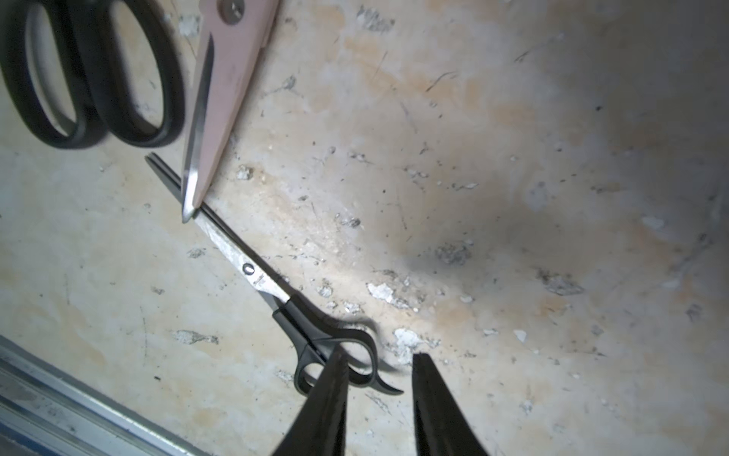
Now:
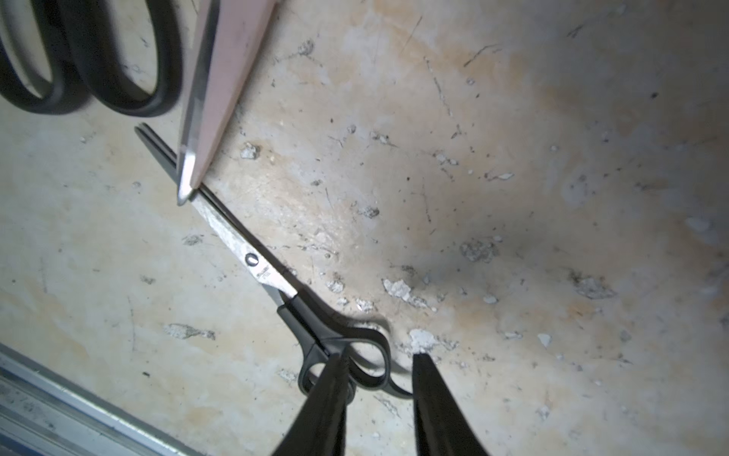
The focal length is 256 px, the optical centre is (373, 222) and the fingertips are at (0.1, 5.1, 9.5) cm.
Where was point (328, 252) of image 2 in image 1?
[316, 260]
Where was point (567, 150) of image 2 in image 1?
[525, 160]
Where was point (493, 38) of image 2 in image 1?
[450, 66]
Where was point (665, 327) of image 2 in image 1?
[634, 321]
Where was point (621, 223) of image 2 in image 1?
[582, 224]
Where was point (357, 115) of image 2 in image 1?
[336, 138]
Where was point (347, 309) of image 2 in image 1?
[336, 312]
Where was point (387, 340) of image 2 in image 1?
[374, 340]
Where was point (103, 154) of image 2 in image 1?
[118, 181]
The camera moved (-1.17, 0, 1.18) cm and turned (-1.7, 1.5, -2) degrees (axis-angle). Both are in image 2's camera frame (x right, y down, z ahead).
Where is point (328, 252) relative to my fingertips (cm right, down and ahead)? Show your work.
In image 1: (316, 260)
Lens distortion: small
With the camera's turn undone = (316, 260) rotated by (1.7, -1.5, 2) degrees = (308, 250)
Parallax in x = 308 - 328 = -20 px
Pixels from centre = 308 - 373 = -65 px
Depth = (focal length × move right - pixels from centre × move ahead) / parallax = (256 × (-1.17) - (-65) × 1.18) / (-20) = (-299.52 - (-76.7)) / (-20) = -222.82 / (-20) = 11.1 cm
Right of the camera = (x - centre x) × depth / focal length = (328 - 373) × 11.1 / 256 = -2.0 cm
Down from the camera = (y - centre y) × depth / focal length = (252 - 222) × 11.1 / 256 = 1.3 cm
From the fingertips = (right, down, depth) - fingertips = (-2.0, 1.3, 11.1) - (0.1, 5.1, 9.5) = (-2.1, -3.8, 1.6) cm
Between the fingers? no
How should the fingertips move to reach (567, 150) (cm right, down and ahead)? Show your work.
In image 1: (525, 160)
Lens distortion: small
With the camera's turn undone = (525, 160) rotated by (1.7, -1.5, 2) degrees = (519, 158)
Parallax in x = 519 - 567 = -48 px
Pixels from centre = 519 - 373 = 146 px
Depth = (focal length × move right - pixels from centre × move ahead) / parallax = (256 × (-1.17) - 146 × 1.18) / (-48) = (-299.52 - 172.28) / (-48) = -471.8 / (-48) = 9.8 cm
Right of the camera ≈ 7.4 cm
Down from the camera ≈ -2.6 cm
From the fingertips = (right, down, depth) - fingertips = (7.4, -2.6, 9.8) - (0.1, 5.1, 9.5) = (7.3, -7.7, 0.3) cm
Between the fingers? no
